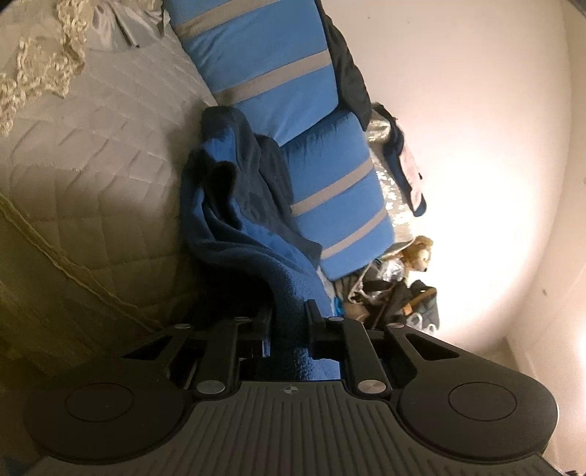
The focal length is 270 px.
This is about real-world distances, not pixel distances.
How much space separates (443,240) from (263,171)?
1279mm

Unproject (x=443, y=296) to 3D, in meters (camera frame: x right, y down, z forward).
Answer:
(1.124, 0.390, 1.828)

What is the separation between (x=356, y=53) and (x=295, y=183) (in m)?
0.57

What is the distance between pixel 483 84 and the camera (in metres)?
0.83

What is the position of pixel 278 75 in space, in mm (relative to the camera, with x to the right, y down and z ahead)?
(-39, -380, 519)

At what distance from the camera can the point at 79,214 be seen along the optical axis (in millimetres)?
164

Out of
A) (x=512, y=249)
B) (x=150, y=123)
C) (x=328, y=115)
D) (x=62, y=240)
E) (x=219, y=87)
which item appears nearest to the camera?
(x=62, y=240)

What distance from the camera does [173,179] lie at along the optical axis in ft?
1.00

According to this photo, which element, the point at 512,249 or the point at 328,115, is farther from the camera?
the point at 512,249

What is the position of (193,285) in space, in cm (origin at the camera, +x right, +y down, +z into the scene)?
(-10.9, 4.2, 27.2)

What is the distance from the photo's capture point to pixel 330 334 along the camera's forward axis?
0.10 m

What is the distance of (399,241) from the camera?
1.18 meters

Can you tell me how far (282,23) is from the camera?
0.43m

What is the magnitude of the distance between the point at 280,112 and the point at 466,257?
1.58m

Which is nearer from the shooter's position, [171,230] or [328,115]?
[171,230]

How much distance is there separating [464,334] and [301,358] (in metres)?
3.08

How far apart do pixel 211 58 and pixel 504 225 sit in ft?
6.03

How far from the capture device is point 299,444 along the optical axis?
1.69 inches

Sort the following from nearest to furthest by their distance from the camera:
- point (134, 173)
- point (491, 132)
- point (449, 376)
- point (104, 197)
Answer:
point (449, 376)
point (104, 197)
point (134, 173)
point (491, 132)

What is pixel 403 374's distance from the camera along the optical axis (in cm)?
7.0

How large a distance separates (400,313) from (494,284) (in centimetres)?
142.6

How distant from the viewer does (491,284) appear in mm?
1841
